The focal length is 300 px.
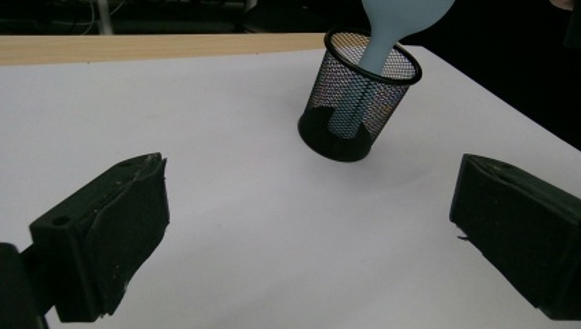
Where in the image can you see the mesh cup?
[318,103]

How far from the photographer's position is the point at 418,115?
408 mm

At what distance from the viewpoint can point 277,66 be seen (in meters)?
0.40

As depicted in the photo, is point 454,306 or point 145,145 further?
point 145,145

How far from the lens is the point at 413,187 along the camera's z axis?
305 millimetres

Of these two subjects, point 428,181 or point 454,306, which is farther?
point 428,181

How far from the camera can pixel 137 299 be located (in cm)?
17.3

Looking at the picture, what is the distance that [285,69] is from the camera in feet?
1.32

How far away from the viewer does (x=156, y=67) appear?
0.33m

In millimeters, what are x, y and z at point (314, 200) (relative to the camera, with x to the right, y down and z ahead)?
(21, 32, 259)

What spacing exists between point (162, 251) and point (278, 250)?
0.08 m

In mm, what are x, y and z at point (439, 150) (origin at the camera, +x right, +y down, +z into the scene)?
(182, -18, 363)

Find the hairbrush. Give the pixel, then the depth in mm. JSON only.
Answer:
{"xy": [399, 18], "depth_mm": 233}

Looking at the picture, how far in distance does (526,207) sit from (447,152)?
329 millimetres

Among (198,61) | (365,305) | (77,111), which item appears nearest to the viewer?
(365,305)

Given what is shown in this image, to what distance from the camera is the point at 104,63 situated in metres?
0.31

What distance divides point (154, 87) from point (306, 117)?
16.1 cm

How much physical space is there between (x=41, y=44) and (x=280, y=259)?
1.213 ft

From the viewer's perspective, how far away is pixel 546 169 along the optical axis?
15.73 inches
